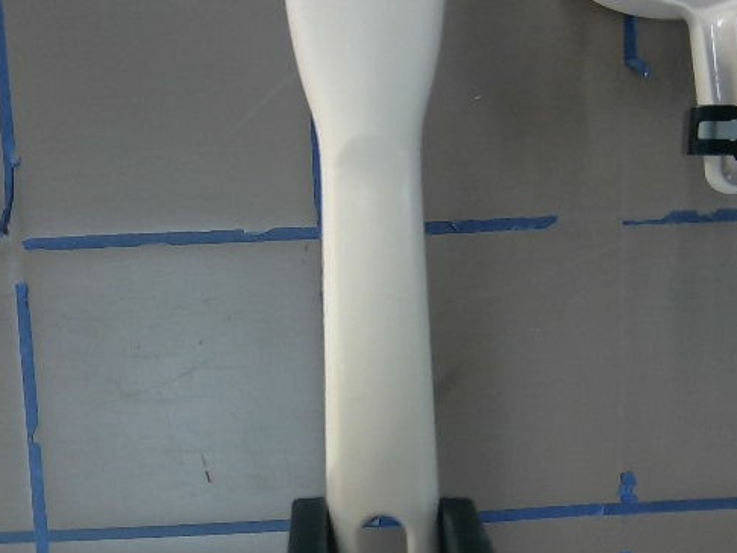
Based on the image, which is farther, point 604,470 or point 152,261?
point 604,470

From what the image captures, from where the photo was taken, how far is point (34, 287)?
539 mm

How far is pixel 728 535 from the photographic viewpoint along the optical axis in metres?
0.598

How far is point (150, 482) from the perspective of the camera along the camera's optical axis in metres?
0.558

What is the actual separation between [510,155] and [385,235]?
1.433ft

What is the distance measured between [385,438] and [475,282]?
1.420 ft

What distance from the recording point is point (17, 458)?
21.57 inches

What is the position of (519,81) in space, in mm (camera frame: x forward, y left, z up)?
(557, -116, 151)

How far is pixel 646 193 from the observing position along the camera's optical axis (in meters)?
0.570

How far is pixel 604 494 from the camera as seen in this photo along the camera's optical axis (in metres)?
0.587

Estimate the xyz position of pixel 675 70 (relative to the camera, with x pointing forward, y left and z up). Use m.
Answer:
(0.565, -0.238, 0.160)

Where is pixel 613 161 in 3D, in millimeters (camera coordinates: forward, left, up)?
(567, -192, 90)

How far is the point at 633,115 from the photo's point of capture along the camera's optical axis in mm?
565

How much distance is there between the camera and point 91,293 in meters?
0.543

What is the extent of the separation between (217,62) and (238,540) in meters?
0.382

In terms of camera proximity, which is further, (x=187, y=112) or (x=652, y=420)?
(x=652, y=420)

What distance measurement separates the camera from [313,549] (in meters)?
0.132

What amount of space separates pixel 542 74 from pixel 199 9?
0.879 ft

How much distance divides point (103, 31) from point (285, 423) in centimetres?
33.6

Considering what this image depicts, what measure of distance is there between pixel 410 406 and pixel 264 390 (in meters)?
0.431

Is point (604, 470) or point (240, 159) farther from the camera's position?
point (604, 470)
